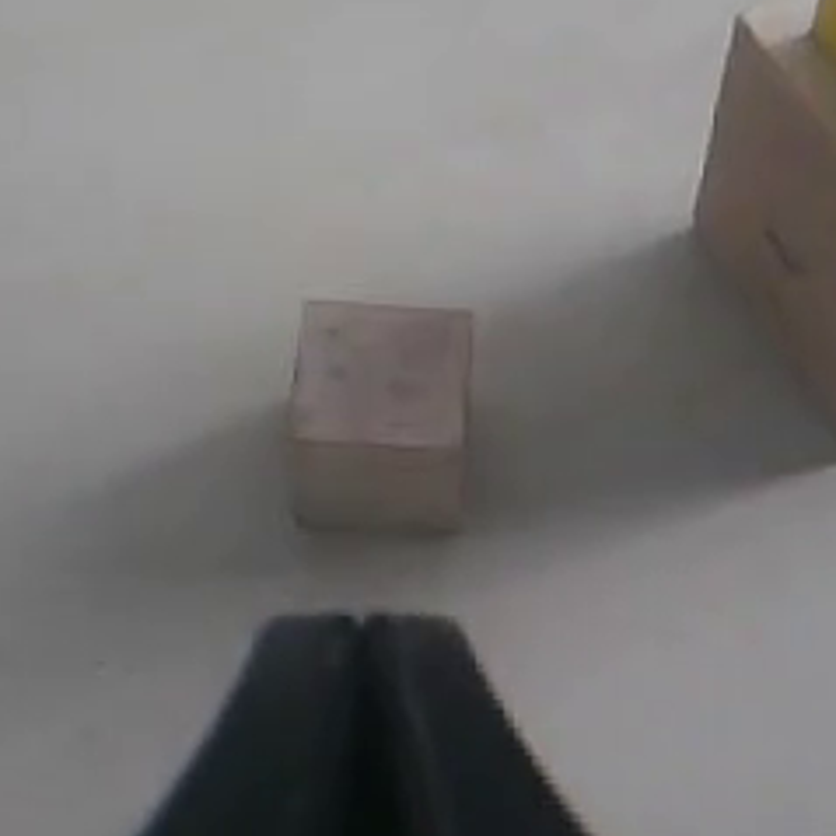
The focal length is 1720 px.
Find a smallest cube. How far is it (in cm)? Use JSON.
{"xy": [383, 372], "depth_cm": 39.0}
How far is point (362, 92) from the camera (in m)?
0.49
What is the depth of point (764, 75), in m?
0.40
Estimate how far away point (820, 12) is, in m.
0.39
